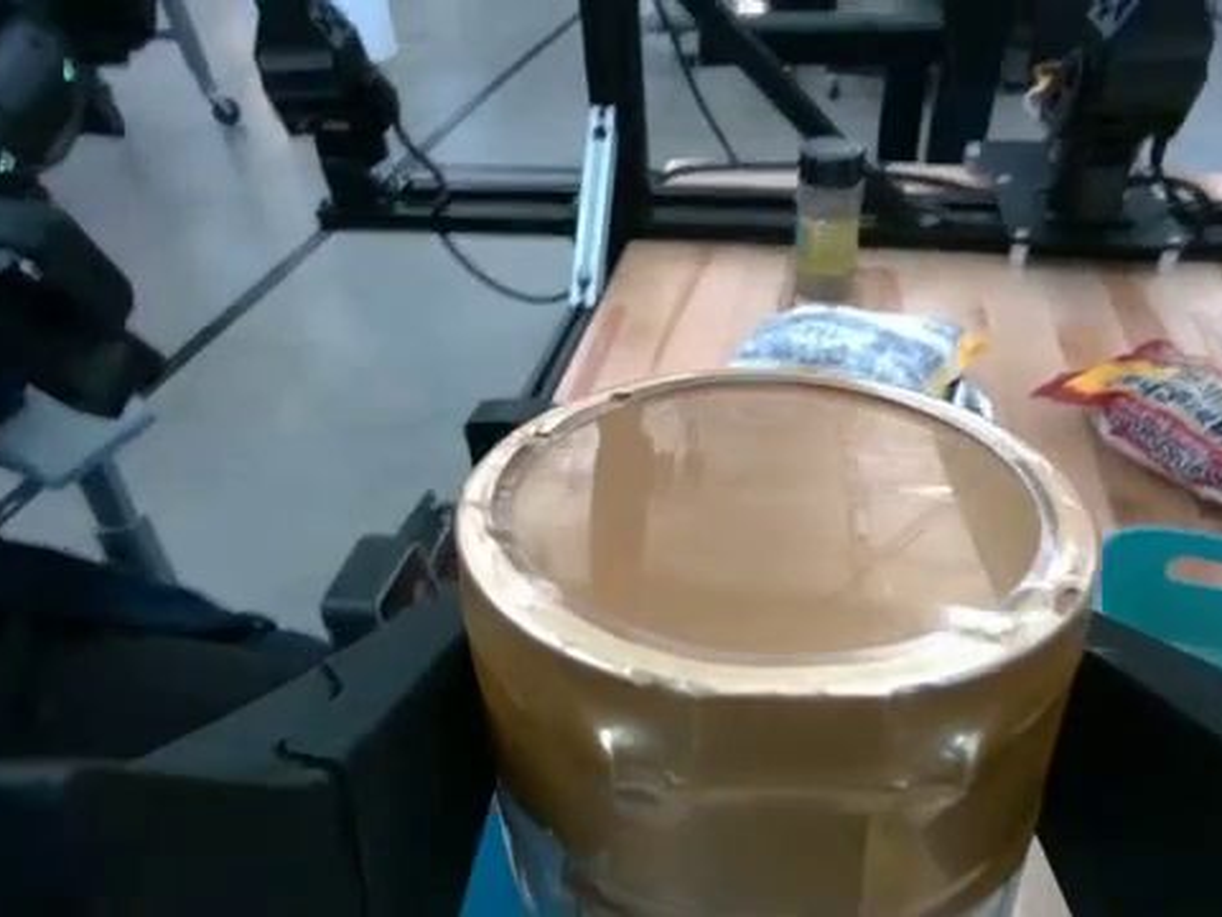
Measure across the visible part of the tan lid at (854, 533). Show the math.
Physical size ≈ 6.0 cm
Endpoints: (459, 533), (1095, 533)
Size in the image = 1095 - 459 = 636 px
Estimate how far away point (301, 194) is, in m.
2.983
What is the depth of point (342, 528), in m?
1.643
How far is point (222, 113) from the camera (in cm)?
352.4
